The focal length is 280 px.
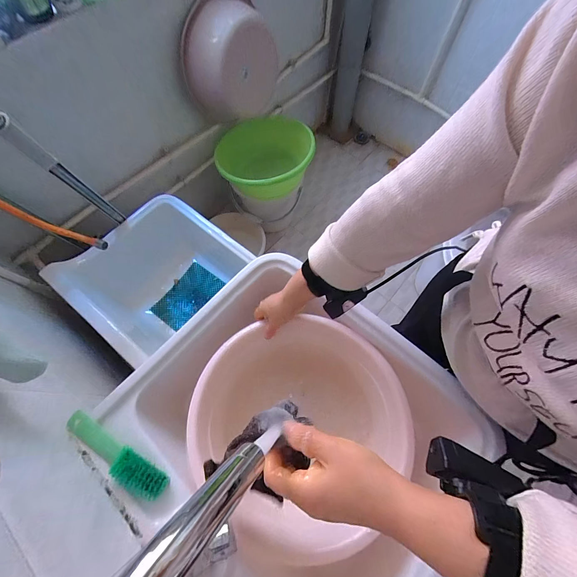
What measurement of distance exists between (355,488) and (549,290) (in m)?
0.20

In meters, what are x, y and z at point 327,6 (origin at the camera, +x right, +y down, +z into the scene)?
(0.167, -1.224, 1.222)

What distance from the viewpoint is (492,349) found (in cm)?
30.4

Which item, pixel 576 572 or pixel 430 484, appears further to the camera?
pixel 430 484

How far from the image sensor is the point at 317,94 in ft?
5.01

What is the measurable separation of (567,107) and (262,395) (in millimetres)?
575

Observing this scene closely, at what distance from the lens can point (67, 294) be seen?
72.7cm

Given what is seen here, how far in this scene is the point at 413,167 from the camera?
0.898ft

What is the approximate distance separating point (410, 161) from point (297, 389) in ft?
1.54

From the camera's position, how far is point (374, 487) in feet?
0.71

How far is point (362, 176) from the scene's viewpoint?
1.65 m

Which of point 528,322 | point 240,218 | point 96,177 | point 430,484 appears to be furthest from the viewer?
point 240,218

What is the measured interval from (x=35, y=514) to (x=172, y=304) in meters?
0.78

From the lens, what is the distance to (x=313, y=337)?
59.1 cm

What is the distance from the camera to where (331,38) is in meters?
1.35

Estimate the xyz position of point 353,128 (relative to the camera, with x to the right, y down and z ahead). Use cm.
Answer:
(39.3, -96.8, 171.0)

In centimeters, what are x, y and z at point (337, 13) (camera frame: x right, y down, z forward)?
(22.4, -124.7, 127.9)

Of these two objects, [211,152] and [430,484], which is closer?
[430,484]

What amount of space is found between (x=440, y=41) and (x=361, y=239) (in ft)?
4.66

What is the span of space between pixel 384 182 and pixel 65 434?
0.58 meters

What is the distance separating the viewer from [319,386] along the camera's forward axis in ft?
1.93

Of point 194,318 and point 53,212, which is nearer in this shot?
point 194,318

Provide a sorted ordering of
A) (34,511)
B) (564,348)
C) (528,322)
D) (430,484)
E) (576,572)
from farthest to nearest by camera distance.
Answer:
(430,484), (34,511), (528,322), (564,348), (576,572)
